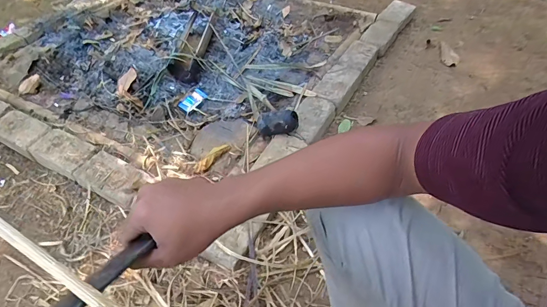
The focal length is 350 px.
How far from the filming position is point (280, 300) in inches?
28.83

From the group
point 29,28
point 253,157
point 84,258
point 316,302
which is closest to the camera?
point 316,302

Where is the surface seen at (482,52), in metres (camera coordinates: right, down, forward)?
(0.836, -0.405, 1.436)

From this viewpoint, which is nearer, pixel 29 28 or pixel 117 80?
pixel 117 80

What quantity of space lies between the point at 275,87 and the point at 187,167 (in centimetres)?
46.8

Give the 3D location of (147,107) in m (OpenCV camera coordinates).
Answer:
(-0.462, -0.170, 1.258)

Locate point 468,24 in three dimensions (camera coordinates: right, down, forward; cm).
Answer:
(86.2, -56.9, 157.8)

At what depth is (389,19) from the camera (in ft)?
4.788

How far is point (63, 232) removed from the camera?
2.893 ft

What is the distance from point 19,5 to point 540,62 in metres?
2.726

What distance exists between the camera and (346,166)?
37.7 centimetres

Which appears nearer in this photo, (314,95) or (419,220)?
(419,220)

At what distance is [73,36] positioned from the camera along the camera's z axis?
5.138 feet

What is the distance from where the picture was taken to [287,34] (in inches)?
61.80

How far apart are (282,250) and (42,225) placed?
64.6cm

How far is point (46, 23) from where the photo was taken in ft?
5.260

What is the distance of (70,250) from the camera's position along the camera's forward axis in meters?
0.842

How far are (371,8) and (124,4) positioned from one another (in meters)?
1.282

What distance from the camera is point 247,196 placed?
359mm

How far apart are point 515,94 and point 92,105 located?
4.852ft

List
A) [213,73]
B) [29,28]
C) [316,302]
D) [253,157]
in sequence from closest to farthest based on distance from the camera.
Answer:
[316,302] → [253,157] → [213,73] → [29,28]

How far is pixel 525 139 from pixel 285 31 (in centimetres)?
145.4

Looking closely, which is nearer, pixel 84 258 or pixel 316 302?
pixel 316 302
